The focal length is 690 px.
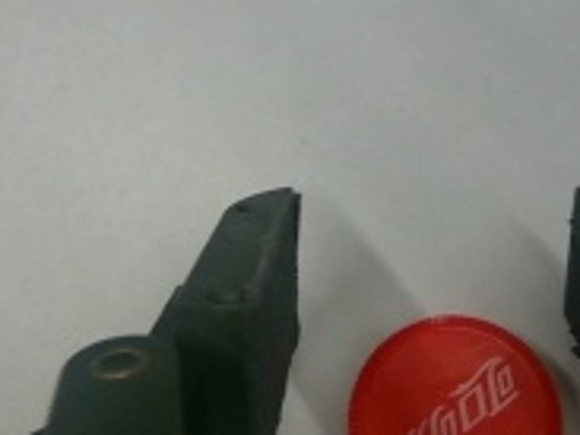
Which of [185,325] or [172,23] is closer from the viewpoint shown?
[185,325]

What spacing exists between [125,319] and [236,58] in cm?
5.3

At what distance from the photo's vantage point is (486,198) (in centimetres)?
11.4

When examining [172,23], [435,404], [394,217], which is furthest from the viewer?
[172,23]

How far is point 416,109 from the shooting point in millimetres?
123

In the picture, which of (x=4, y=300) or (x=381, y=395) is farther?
(x=4, y=300)

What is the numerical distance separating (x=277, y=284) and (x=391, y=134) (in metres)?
0.051

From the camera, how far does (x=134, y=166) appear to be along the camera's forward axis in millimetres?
132

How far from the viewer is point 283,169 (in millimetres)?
125

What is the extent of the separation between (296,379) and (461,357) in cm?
2.8

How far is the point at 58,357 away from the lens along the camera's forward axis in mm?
122

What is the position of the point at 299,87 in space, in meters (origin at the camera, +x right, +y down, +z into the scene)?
(0.002, -0.024, 0.130)

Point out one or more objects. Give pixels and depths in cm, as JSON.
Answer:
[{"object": "red bottle cap", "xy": [457, 423], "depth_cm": 9.5}]

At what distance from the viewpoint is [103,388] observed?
0.065 m

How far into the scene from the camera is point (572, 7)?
0.123 m

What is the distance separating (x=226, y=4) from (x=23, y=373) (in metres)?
0.078

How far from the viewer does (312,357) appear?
0.112 meters

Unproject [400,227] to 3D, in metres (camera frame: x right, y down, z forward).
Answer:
(0.019, 0.002, 0.116)
